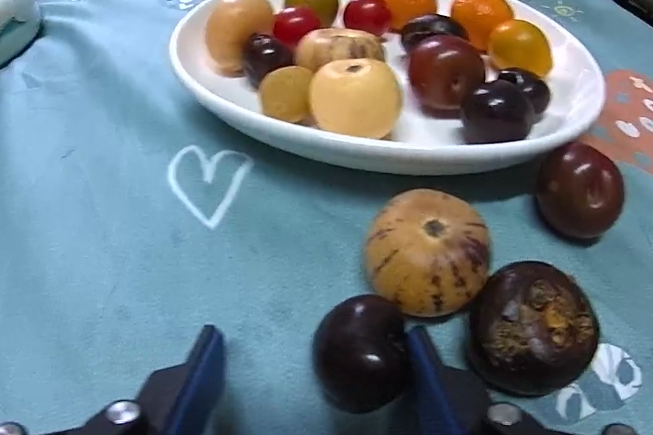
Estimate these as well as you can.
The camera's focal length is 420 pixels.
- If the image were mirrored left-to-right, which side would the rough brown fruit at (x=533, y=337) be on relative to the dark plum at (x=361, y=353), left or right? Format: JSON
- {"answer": "left"}
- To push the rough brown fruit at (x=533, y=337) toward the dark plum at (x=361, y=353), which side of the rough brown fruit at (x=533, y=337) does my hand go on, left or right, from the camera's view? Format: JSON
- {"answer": "right"}
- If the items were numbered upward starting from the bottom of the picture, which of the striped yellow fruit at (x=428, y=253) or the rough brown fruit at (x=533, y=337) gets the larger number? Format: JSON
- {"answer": "the striped yellow fruit"}
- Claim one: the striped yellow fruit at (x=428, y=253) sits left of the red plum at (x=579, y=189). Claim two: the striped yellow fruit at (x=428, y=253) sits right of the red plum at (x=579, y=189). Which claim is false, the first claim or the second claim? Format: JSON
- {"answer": "the second claim"}
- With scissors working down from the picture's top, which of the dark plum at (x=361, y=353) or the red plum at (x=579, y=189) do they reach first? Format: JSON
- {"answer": "the red plum"}
